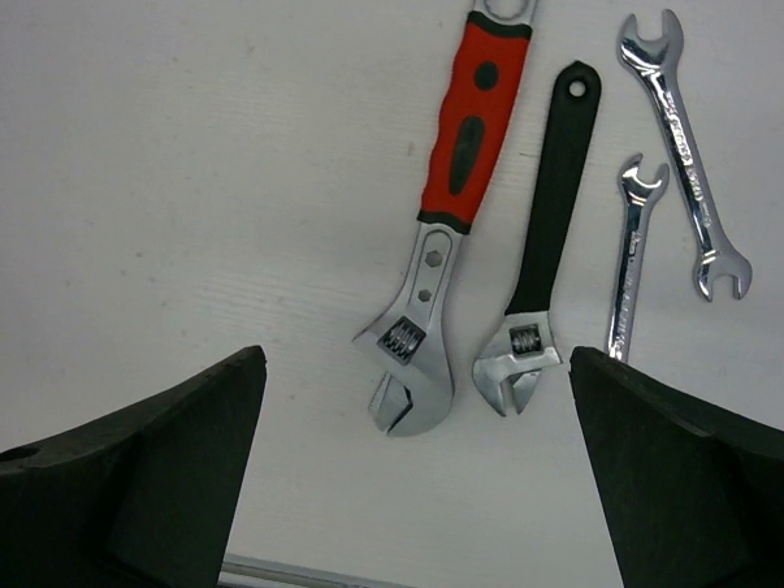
Q1. To tow the red-handled adjustable wrench near (411, 402) farther from the silver open-end wrench near (652, 61), which way should the robot drag it, right or left?
A1. left

Q2. Pushing the red-handled adjustable wrench near (411, 402) over toward the silver open-end wrench near (652, 61): left or right, camera view?
A2. right

Q3. If the image were displayed upside down on a monitor, which of the silver open-end wrench near (652, 61) or the black-handled wrench near (518, 351) would a viewer see further down the screen?
A3. the silver open-end wrench

